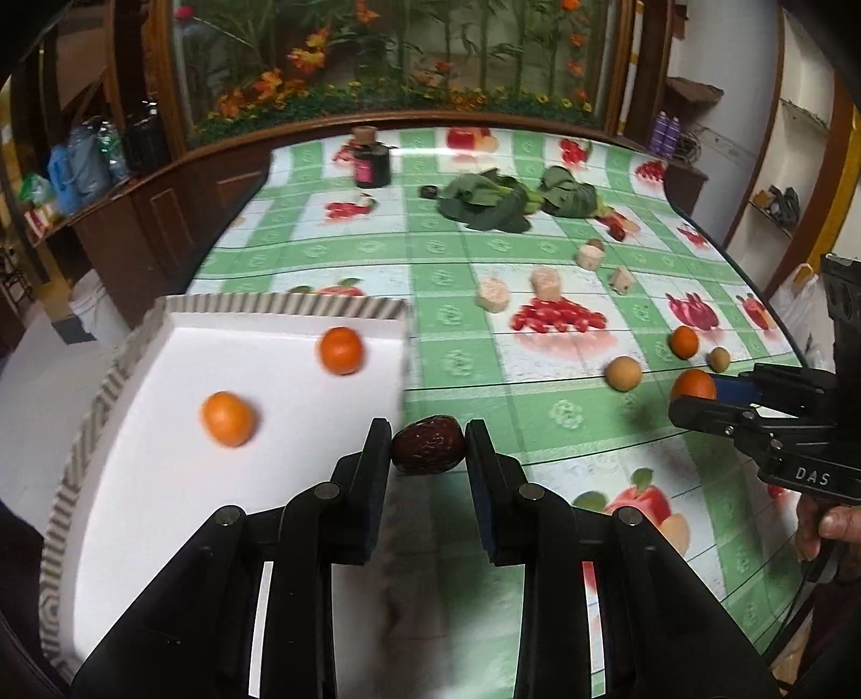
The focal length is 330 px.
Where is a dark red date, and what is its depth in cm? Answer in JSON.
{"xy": [428, 443], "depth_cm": 11.4}
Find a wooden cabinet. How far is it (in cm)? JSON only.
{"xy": [177, 199], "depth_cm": 95.3}
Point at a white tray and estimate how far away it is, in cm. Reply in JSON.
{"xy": [161, 457], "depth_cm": 16.5}
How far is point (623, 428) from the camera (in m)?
0.20
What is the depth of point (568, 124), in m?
1.07
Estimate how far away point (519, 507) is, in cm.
7.7
